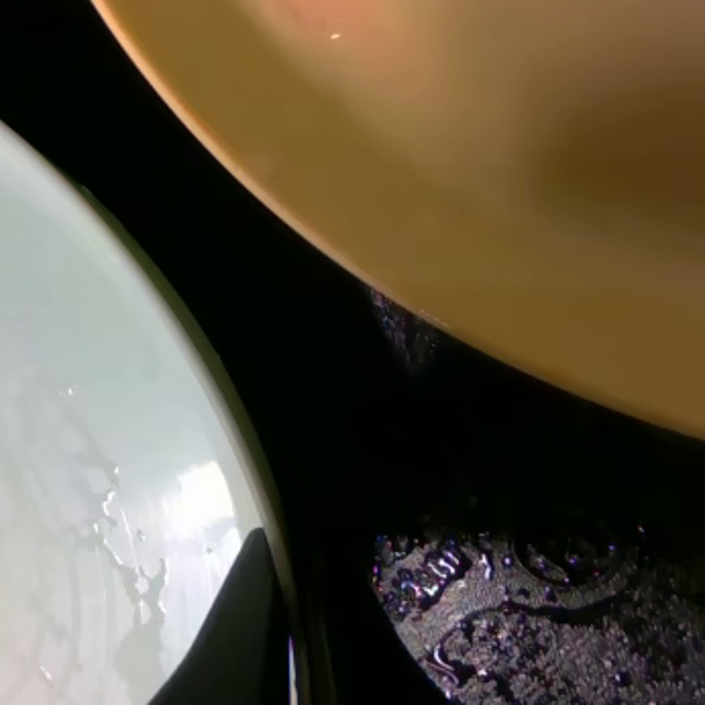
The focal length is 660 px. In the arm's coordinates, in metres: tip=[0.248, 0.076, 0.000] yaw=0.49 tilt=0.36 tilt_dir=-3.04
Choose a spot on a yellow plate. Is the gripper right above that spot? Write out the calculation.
Yellow plate: at (661, 235)
Where the gripper would land: (290, 552)
Gap right in the image ≈ 0.042 m
Gap up in the image ≈ 0.050 m
Image right, in the arm's axes = (cos(yaw), sin(yaw)) = (cos(0.49), sin(0.49)) = (0.882, 0.471)
Image up, in the arm's axes = (-sin(yaw), cos(yaw)) = (-0.471, 0.882)
Move = gap right * image right + gap up * image up = 0.042 * (0.882, 0.471) + 0.050 * (-0.471, 0.882) = (0.013, 0.064) m
Goal = tip + move = (0.248, 0.076) + (0.013, 0.064) = (0.261, 0.140) m
Distance to move = sqrt(0.013^2 + 0.064^2) = 0.065 m
Lined up (within 0.02 m)? 0.065 >= 0.02, so no
